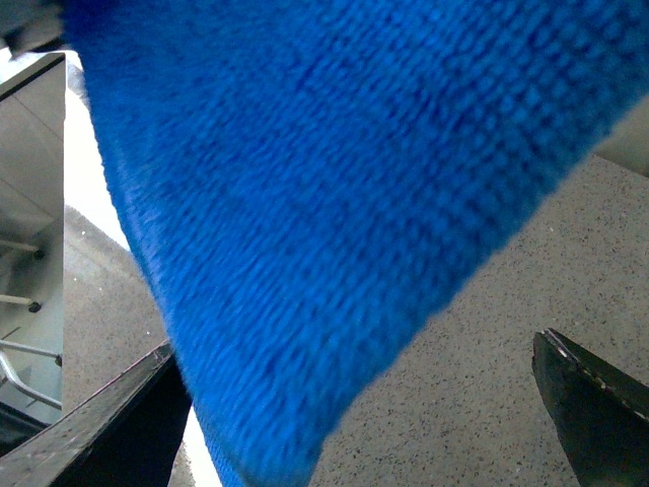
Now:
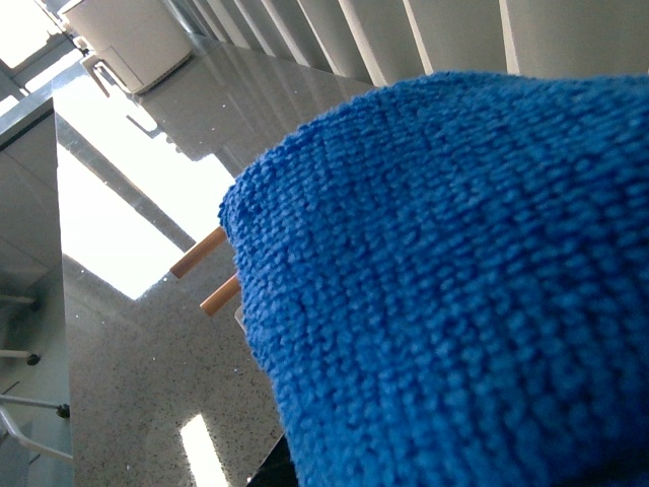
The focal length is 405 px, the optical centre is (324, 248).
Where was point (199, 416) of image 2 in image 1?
hidden
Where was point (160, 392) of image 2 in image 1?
hidden
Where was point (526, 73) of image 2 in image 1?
hidden
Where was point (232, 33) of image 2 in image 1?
out of view
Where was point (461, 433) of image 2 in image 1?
on the gripper
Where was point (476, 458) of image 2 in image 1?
on the gripper
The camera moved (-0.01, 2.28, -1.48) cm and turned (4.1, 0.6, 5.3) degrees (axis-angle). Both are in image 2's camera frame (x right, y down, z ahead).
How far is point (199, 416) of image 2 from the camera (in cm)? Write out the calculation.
In image 1: hidden, so can't triangulate
Depth ≈ 43.0 cm
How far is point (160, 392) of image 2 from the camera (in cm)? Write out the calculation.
In image 1: hidden, so can't triangulate
Depth ≈ 47.7 cm
